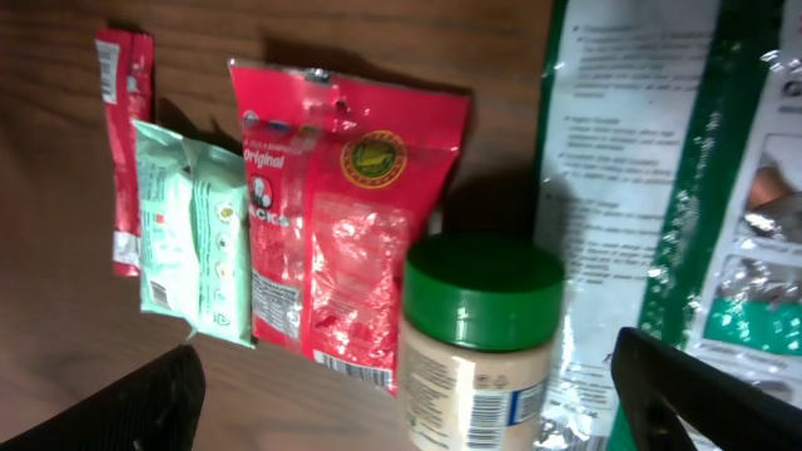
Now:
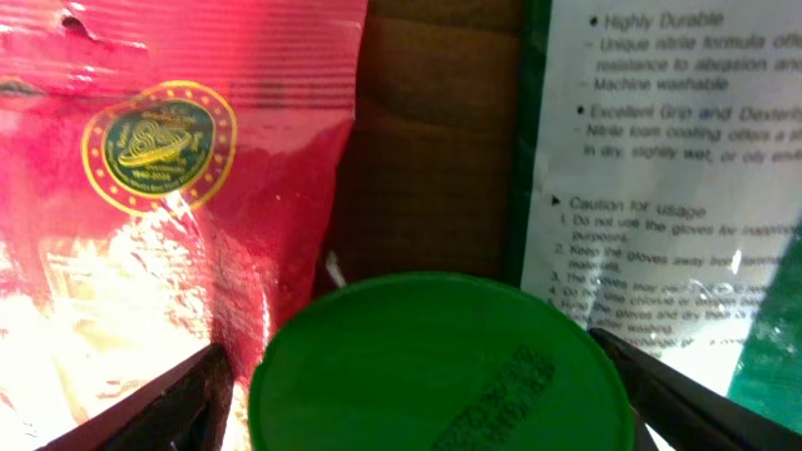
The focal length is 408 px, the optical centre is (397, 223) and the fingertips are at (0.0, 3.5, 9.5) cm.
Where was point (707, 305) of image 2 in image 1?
[625, 256]
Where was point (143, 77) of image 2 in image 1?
[367, 127]
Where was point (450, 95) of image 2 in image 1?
[502, 144]
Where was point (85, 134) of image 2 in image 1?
[342, 150]
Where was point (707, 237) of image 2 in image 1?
[620, 218]
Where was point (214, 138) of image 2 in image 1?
[397, 156]
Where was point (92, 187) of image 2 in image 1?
[343, 172]
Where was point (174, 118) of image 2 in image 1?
[380, 146]
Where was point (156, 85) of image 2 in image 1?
[372, 131]
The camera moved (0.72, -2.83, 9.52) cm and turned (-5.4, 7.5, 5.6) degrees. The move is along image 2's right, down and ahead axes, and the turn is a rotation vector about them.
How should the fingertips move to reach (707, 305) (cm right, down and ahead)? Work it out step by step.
Match in image 1: (625, 256)
Lens distortion: small
Corrected for the turn = (625, 256) rotated by (5.4, -7.5, -5.6) degrees = (559, 198)
Shift in x = 559 − 707 = -148 px
Pixels from centre = 559 − 397 = 162 px
Depth = (focal length × move right − pixels from centre × move ahead) / shift = (408 × 0.72 − 162 × 9.52) / (-148) = (293.76 − 1542.24) / (-148) = -1248.48 / (-148) = 8.4 cm
Right of the camera = (x − centre x) × depth / focal length = (707 − 397) × 8.4 / 408 = 6.4 cm
Down from the camera = (y − centre y) × depth / focal length = (305 − 223) × 8.4 / 408 = 1.7 cm
From the fingertips = (right, down, depth) − fingertips = (6.4, 1.7, 8.4) − (0.0, 3.5, 9.5) = (6.4, -1.8, -1.1) cm
Between the fingers? no
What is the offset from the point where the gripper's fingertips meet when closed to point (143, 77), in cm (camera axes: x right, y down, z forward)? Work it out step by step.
Match in image 1: (367, 127)
Lens distortion: small
Corrected for the turn = (367, 127) rotated by (5.4, -7.5, -5.6) degrees = (299, 89)
Shift in x = 299 − 143 = 156 px
Pixels from centre = 299 − 397 = -98 px
Depth = (focal length × move right − pixels from centre × move ahead) / shift = (408 × 0.72 − (-98) × 9.52) / 156 = (293.76 − (-932.96)) / 156 = 1226.72 / 156 = 7.9 cm
Right of the camera = (x − centre x) × depth / focal length = (143 − 397) × 7.9 / 408 = -4.9 cm
Down from the camera = (y − centre y) × depth / focal length = (77 − 223) × 7.9 / 408 = -2.8 cm
From the fingertips = (right, down, depth) − fingertips = (-4.9, -2.8, 7.9) − (0.0, 3.5, 9.5) = (-4.9, -6.3, -1.6) cm
Between the fingers? no
